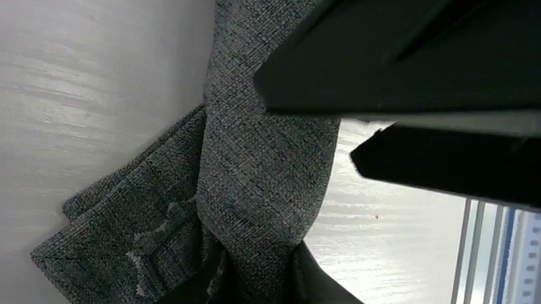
The separation between the fingertips and the cloth at pixel (258,186) measures 3.5cm.
